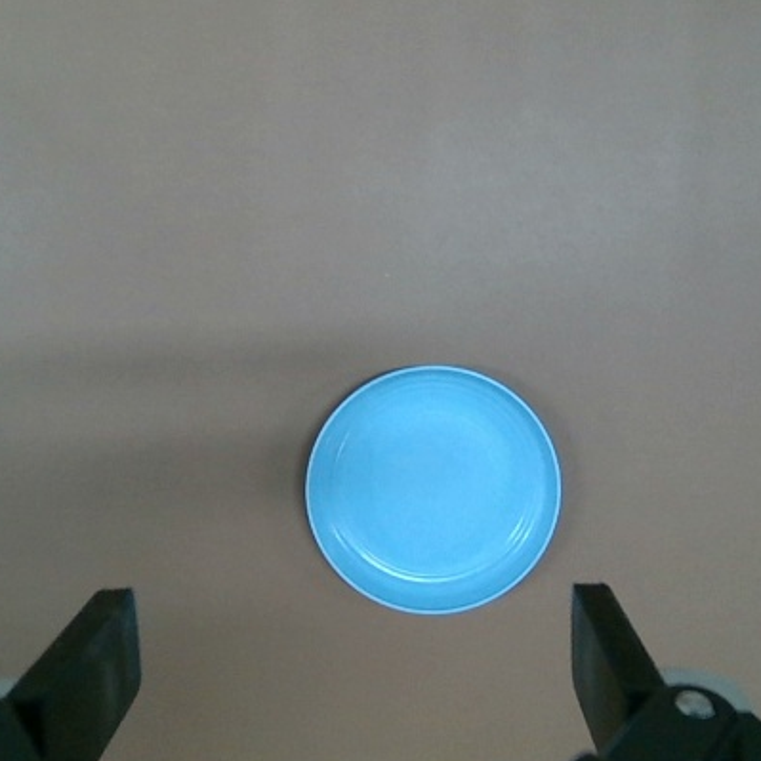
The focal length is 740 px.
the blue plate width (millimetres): 194
